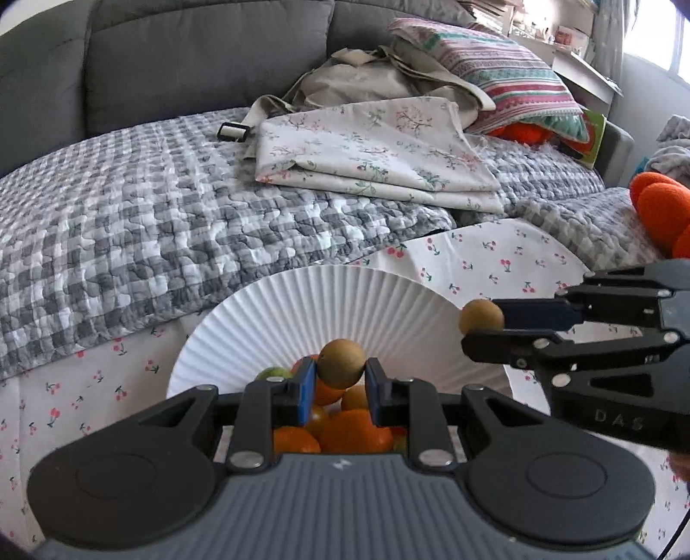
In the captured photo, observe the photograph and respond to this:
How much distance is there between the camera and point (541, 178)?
448 millimetres

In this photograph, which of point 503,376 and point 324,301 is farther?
point 324,301

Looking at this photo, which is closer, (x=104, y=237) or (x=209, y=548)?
(x=209, y=548)

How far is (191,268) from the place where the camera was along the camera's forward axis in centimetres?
24.4

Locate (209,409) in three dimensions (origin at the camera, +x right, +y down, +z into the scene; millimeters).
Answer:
(-38, 35, 82)

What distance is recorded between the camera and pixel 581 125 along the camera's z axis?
19.30 inches

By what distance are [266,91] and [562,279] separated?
2.099 ft

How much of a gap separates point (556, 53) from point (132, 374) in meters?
1.560

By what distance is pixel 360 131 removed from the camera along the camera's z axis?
42.1 cm

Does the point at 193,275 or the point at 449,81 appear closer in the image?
the point at 193,275

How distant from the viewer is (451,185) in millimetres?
352

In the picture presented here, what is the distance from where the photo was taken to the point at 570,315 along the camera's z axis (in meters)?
0.139

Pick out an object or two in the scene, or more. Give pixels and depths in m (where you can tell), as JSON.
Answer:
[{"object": "grey checked quilt", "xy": [151, 224], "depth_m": 0.248}, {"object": "brown kiwi", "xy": [341, 362], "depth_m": 0.141}, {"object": "folded floral cloth", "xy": [375, 147], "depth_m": 0.398}, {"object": "striped pillow", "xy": [496, 73], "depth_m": 0.431}, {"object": "white ribbed plate", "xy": [328, 302], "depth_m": 0.237}, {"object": "green fruit", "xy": [270, 373]}]

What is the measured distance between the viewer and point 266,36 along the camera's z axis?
0.518 metres

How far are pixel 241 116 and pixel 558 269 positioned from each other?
22.39 inches

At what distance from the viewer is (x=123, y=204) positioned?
25.6 centimetres

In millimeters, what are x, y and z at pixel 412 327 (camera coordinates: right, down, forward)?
(52, 28, 230)

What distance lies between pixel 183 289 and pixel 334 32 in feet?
2.367
